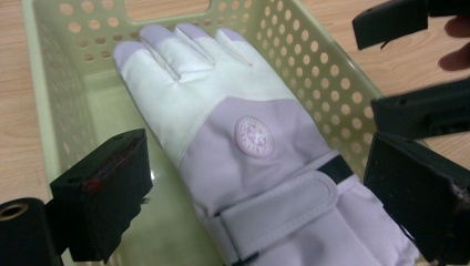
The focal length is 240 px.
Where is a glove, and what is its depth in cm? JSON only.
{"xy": [289, 213], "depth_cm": 13.4}
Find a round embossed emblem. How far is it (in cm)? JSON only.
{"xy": [253, 137], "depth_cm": 15.2}
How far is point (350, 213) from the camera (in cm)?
14.2
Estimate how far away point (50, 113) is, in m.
0.126
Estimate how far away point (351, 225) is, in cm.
13.9
